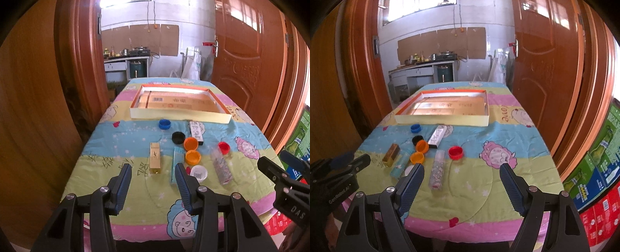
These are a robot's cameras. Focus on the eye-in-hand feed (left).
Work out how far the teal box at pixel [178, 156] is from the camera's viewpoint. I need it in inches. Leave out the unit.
8.5
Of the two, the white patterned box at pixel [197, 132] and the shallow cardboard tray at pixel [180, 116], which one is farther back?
shallow cardboard tray
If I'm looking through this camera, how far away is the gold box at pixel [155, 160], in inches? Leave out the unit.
8.1
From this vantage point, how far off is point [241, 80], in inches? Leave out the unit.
24.4
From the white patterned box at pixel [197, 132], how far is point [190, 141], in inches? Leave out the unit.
1.7
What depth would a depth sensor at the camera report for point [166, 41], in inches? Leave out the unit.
65.0
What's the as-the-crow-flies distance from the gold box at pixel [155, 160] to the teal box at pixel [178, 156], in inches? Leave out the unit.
1.8
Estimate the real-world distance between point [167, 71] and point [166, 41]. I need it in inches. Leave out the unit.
24.1
